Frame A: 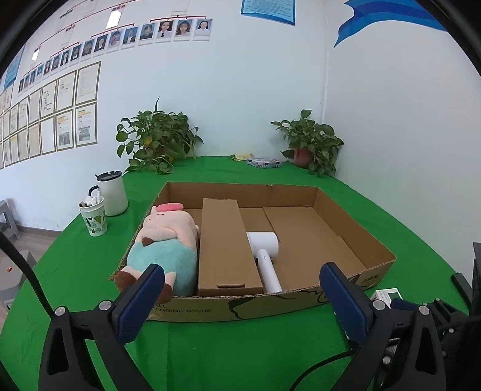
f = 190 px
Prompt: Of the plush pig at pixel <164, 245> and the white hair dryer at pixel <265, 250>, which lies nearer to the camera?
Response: plush pig

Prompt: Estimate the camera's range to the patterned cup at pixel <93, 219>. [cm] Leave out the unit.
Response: 33.4

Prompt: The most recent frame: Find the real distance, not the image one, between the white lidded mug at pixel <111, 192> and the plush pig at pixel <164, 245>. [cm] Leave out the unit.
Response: 32.6

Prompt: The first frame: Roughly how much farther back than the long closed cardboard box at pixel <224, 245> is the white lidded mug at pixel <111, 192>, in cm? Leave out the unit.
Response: 14.1

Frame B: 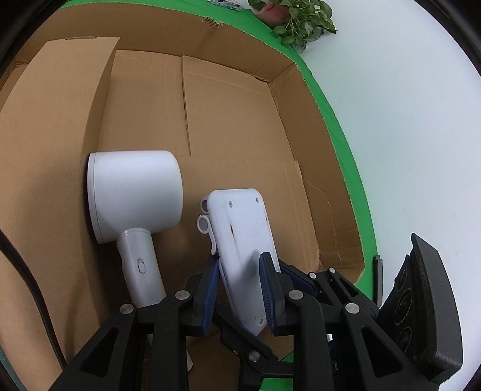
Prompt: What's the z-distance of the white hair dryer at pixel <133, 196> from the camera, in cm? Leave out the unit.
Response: 9.0

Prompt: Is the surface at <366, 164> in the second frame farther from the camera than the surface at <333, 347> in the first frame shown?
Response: yes

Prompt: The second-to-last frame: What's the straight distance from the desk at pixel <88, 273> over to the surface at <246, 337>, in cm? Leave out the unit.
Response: 30.3

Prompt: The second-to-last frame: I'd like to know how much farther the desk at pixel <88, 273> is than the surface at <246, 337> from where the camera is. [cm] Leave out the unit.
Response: 4.5

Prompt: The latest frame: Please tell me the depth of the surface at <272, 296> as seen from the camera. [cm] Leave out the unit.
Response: 7.7

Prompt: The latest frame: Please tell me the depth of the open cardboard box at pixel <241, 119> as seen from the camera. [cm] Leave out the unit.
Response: 23.4

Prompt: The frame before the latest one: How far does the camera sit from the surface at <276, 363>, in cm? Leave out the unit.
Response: 16.2

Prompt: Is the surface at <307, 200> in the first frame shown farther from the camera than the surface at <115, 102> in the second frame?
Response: yes

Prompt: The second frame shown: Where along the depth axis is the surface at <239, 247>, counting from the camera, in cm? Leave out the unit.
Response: 11.6

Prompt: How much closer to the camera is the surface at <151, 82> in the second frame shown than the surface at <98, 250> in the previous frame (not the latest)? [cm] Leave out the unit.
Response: 13.8

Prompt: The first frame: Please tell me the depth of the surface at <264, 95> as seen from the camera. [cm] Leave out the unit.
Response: 110.5

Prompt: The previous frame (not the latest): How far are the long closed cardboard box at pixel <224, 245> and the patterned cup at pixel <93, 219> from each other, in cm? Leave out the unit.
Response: 31.7

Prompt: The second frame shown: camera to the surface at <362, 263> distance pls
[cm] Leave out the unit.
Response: 20.1

